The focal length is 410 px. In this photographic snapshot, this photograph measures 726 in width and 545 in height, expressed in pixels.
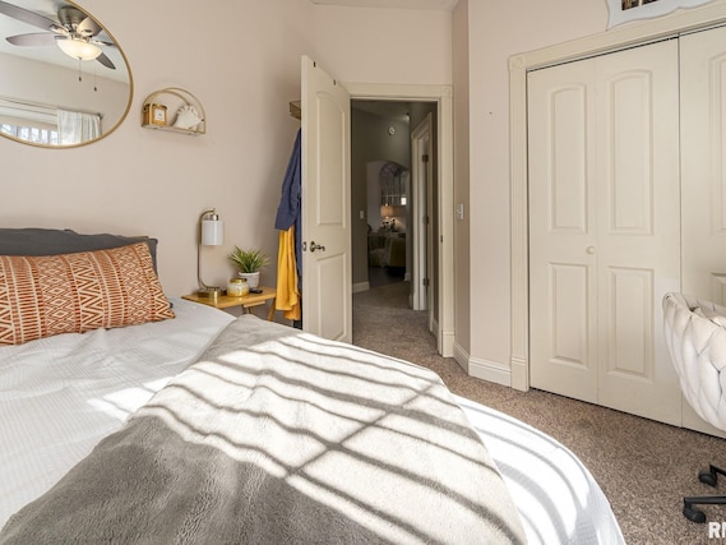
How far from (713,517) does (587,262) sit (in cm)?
131

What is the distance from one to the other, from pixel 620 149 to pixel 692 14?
66cm

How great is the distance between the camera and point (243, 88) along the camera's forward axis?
9.12ft

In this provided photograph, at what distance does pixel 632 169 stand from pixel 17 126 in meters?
2.99

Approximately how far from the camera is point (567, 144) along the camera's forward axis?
2423mm

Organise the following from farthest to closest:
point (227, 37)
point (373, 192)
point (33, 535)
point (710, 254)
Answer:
point (373, 192) > point (227, 37) > point (710, 254) > point (33, 535)

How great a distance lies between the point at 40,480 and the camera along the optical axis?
638 mm

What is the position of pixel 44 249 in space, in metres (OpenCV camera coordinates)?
(-1.26, -0.09, 1.66)

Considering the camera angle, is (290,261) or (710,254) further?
(290,261)

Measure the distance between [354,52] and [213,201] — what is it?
166 centimetres

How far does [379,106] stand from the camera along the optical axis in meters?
6.05

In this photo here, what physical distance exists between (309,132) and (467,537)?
2.46 meters

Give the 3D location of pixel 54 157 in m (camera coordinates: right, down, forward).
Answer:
(-1.42, -0.53, 1.93)

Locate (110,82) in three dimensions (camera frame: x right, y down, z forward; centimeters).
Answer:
(-125, -94, 207)

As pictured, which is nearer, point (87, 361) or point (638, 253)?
point (87, 361)

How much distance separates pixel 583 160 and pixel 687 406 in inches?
55.8

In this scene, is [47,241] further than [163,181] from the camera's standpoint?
No

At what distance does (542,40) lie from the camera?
246 centimetres

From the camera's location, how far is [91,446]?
2.41ft

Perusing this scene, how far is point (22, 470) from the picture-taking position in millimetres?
664

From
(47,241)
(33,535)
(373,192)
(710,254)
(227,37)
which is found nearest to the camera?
(33,535)

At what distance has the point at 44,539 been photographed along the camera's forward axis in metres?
0.46

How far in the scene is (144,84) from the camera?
2.25 metres
